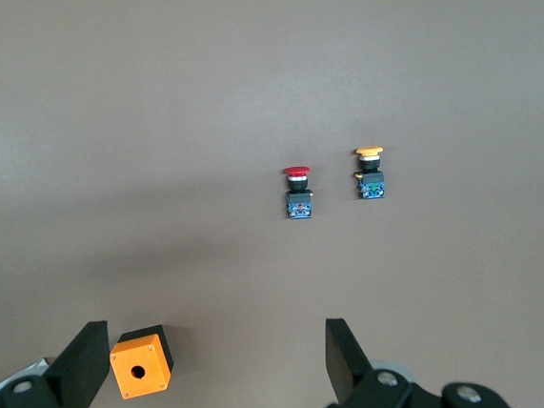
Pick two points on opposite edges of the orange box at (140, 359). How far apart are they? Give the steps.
True size ≈ 9.7 cm
Opposite edges: (134, 331), (149, 393)
Apparent size = √((149 - 134)² + (393 - 331)²) = 64 px
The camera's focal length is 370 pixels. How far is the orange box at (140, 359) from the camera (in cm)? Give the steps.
Depth = focal length · true size / apparent size = 370 · 9.7 / 64 = 56.1 cm
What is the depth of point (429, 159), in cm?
57.4
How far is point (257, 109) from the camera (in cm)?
56.4
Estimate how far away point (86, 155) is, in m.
0.58
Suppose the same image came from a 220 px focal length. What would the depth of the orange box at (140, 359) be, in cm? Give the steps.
Depth = focal length · true size / apparent size = 220 · 9.7 / 64 = 33.3 cm
